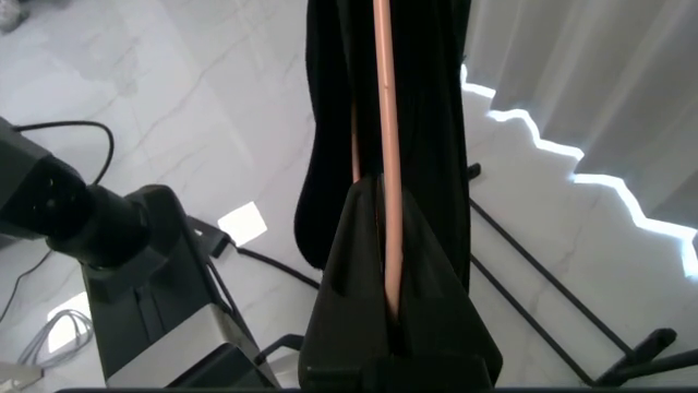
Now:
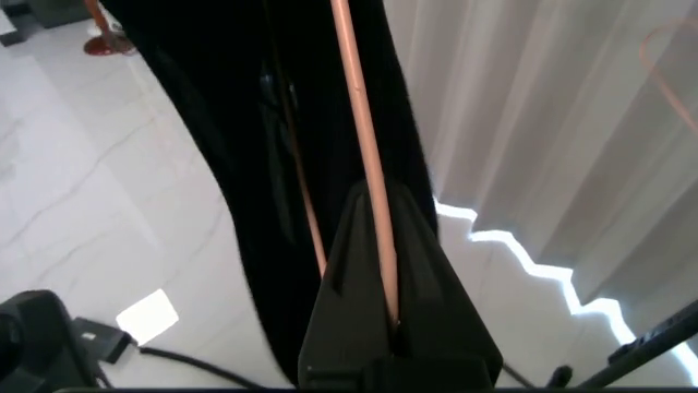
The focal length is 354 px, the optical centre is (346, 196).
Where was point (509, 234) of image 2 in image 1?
[620, 180]
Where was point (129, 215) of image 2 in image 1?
[227, 130]
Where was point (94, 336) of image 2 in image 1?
[201, 233]
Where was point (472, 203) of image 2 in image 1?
[583, 141]
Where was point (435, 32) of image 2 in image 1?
out of view
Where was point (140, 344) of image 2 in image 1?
[237, 245]
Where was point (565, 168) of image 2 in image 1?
out of view
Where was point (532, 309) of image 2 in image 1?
[636, 265]
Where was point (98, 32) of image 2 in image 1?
out of view
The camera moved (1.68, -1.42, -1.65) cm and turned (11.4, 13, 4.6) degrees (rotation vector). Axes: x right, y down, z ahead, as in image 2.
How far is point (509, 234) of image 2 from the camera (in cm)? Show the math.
Match in image 1: (620, 180)
Lens distortion: small
Without the rotation = (620, 180) rotated by (-11.4, -13, -4.6) degrees = (511, 232)
Shift in x = 511 - 509 = 2 px, too small to triangulate
Estimated depth ≈ 134.3 cm
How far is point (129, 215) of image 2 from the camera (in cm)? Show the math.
Match in image 1: (227, 130)
Lens distortion: small
Without the rotation = (227, 130) rotated by (-11.4, -13, -4.6) degrees = (128, 212)
Shift in y = 212 - 215 = -3 px, too small to triangulate
Estimated depth ≈ 152.1 cm
